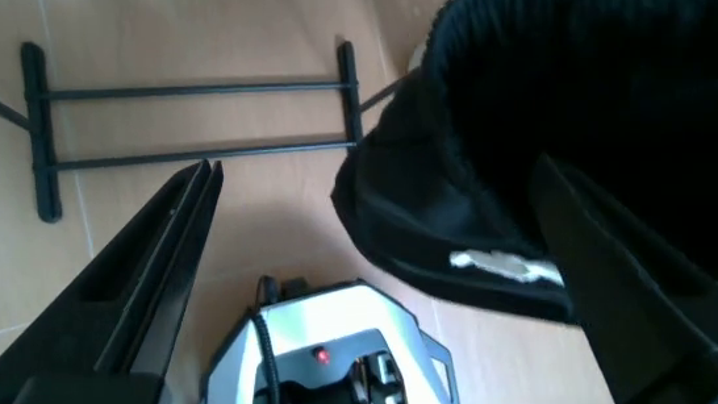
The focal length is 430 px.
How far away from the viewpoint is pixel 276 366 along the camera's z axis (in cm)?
85.1

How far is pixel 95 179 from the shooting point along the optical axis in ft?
3.407

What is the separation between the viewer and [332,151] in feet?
4.106

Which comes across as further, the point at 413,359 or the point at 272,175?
the point at 272,175

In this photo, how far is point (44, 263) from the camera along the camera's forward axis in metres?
0.979

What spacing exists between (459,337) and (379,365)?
0.461 m

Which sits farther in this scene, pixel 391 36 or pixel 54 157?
pixel 391 36

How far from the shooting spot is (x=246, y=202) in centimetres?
115.5

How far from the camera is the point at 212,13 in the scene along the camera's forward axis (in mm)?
1185

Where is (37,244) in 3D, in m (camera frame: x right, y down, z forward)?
(-0.755, 0.099, 0.981)

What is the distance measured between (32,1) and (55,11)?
55 mm

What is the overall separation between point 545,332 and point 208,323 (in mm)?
1057

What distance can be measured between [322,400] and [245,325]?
22.7cm

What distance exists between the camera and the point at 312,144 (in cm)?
123.2

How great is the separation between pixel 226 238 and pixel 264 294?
293mm

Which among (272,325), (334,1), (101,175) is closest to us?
(272,325)

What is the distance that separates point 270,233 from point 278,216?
51mm

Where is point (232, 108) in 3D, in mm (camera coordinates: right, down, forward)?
(-350, -259, 1172)

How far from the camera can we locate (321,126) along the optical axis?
1.252 metres

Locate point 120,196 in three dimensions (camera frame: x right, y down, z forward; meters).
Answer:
(-0.597, -0.013, 1.053)

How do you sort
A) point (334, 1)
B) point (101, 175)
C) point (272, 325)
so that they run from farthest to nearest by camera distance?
point (334, 1), point (101, 175), point (272, 325)

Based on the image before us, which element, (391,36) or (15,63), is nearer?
(15,63)

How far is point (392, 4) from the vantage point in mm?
1383
